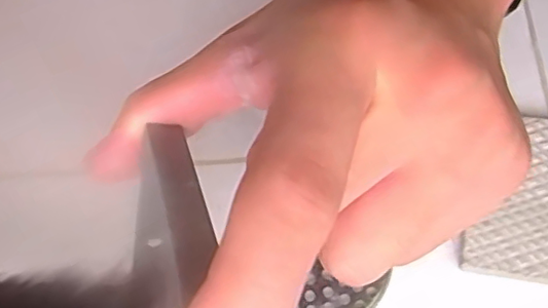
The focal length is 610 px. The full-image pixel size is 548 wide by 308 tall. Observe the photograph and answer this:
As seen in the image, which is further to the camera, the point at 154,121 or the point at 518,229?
the point at 518,229

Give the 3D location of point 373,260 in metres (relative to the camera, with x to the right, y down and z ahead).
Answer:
(0.025, 0.027, 0.152)

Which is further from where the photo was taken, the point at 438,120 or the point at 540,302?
the point at 540,302

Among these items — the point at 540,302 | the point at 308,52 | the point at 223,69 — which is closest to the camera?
the point at 308,52

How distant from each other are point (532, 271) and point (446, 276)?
3.8 cm

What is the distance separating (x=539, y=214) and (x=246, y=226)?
20.9cm

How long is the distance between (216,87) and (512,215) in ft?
0.553

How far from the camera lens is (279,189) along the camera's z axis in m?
0.112

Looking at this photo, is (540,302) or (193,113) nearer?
(193,113)

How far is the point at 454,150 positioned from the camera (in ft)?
0.475

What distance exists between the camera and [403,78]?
135 millimetres

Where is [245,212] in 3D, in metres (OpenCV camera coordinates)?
(-0.005, 0.011, 0.112)

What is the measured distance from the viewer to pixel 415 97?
136 mm

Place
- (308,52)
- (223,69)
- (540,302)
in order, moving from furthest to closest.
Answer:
(540,302) > (223,69) > (308,52)

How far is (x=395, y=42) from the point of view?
0.135m

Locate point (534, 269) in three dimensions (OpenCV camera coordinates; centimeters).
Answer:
(11.6, 5.2, 26.6)

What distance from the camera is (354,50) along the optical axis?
132 mm

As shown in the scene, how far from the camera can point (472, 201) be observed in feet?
0.505

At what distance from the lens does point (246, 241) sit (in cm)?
11.0

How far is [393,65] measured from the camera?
13.5cm

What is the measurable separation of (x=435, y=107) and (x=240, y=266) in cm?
6.0
